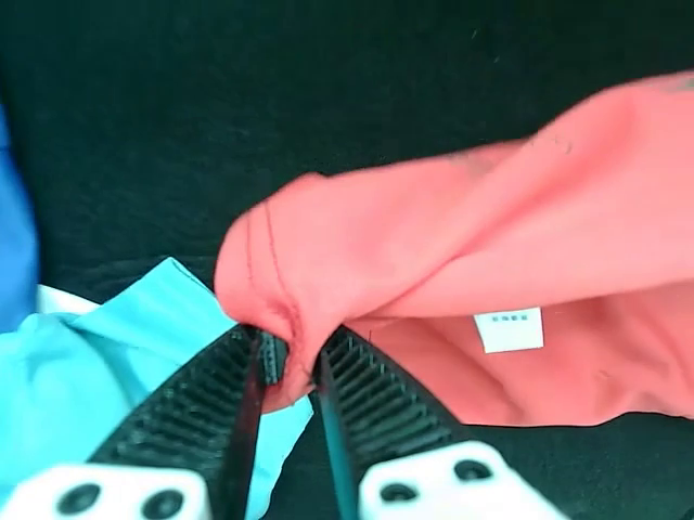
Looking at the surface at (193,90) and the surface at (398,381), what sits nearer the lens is the surface at (398,381).
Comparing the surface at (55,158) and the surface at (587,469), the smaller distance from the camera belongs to the surface at (55,158).
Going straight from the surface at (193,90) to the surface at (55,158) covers 66 mm.
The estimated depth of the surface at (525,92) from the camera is 193 mm.
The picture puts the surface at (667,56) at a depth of 187 mm.
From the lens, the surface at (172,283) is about 217 mm away.
